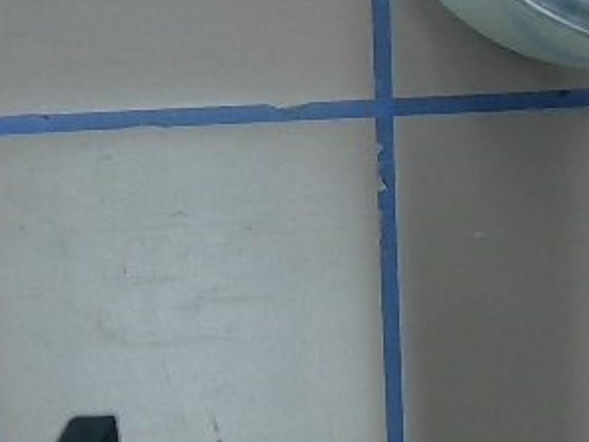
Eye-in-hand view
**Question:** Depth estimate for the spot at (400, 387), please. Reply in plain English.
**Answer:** The depth of the spot at (400, 387) is 54.1cm.

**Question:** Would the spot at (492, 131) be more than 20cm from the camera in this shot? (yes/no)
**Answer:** Yes.

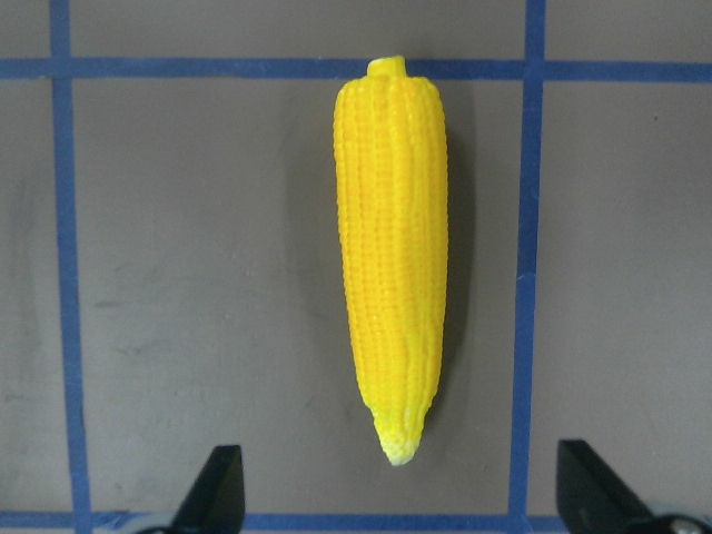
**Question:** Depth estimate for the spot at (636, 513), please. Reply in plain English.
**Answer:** The depth of the spot at (636, 513) is 11.0cm.

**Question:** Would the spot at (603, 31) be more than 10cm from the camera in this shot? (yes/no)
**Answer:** Yes.

